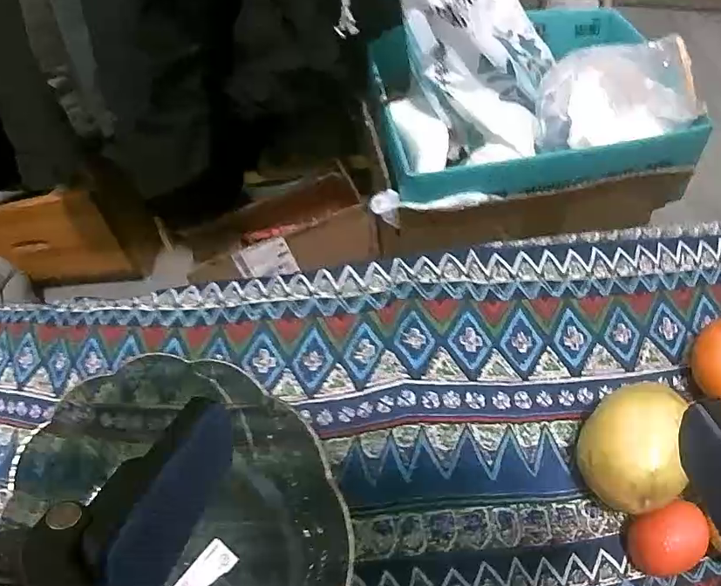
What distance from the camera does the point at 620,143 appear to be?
1.500 ft

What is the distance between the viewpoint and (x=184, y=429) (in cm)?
9.9

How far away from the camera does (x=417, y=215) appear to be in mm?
506

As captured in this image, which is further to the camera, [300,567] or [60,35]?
[60,35]

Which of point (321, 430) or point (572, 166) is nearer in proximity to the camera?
point (321, 430)

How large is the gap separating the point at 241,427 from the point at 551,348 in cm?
20.1

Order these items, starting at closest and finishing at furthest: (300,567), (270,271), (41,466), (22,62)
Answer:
1. (300,567)
2. (41,466)
3. (22,62)
4. (270,271)

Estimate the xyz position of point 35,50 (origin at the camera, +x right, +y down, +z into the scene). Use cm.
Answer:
(-36.7, -24.6, 46.0)

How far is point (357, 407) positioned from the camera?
326 millimetres

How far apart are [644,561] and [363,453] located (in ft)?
0.557

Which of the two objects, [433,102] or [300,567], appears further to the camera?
[433,102]

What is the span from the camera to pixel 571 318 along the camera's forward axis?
0.339 metres

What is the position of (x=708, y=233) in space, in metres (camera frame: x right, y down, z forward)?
(0.265, -0.042, 0.347)

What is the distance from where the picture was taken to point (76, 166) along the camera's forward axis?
0.578 m

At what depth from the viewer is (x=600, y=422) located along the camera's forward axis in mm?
256

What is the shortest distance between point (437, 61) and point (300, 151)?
1.217ft

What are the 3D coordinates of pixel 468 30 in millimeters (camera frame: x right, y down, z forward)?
(96, -247, 455)

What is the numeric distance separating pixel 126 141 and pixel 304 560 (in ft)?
1.429

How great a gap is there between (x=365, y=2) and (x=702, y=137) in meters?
0.391

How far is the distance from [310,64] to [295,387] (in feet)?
1.200

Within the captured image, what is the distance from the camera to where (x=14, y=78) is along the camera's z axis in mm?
484

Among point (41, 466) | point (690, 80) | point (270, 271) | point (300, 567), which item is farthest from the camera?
point (270, 271)

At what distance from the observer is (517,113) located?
0.520m
